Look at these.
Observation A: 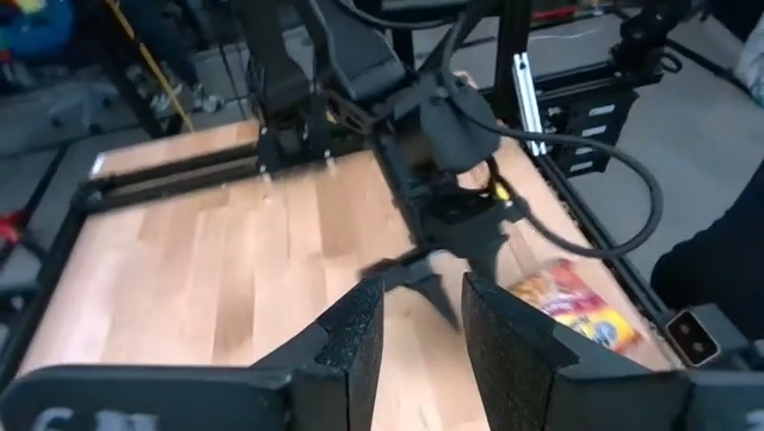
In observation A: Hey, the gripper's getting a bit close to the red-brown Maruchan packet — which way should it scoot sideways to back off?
left
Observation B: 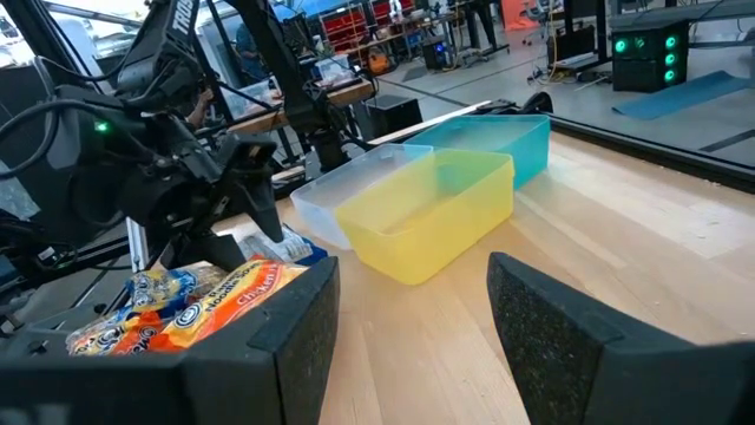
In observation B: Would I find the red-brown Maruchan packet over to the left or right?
left
